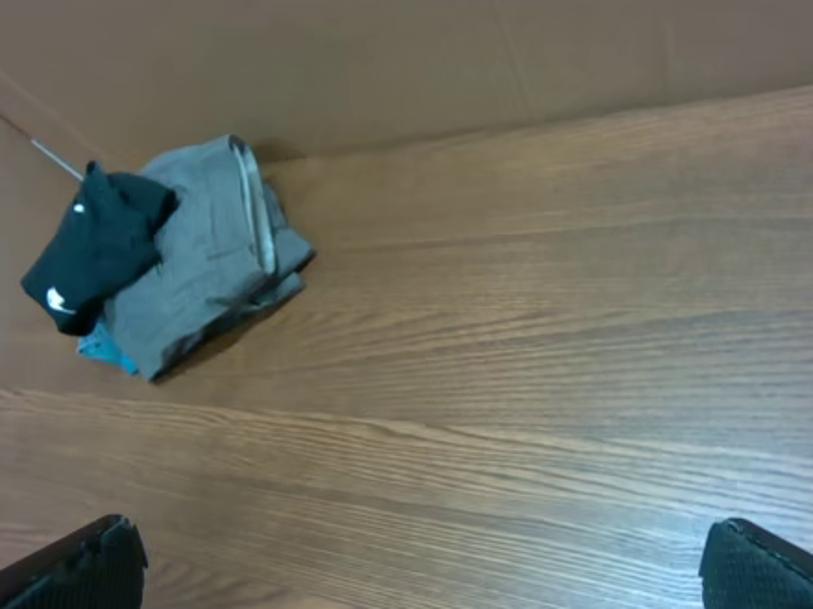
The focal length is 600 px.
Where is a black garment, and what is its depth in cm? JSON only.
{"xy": [100, 251], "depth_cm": 66.6}
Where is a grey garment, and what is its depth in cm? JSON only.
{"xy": [231, 248], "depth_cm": 67.2}
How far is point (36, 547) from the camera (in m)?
0.666
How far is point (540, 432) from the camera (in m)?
0.506
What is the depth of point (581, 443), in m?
0.488
